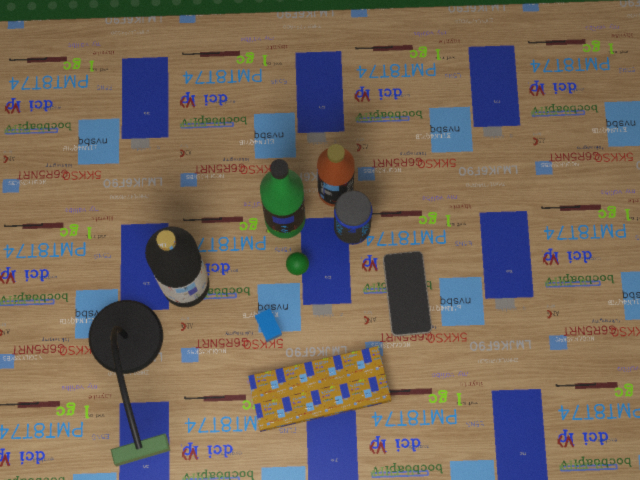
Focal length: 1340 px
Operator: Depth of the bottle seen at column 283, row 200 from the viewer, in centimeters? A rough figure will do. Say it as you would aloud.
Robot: Two hundred twenty-nine centimetres.
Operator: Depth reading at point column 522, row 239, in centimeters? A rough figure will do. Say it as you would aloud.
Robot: Two hundred forty-nine centimetres.
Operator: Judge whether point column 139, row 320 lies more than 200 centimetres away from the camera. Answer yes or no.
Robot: Yes.
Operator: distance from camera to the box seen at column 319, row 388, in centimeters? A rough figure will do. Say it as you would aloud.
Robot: Two hundred thirty-nine centimetres.
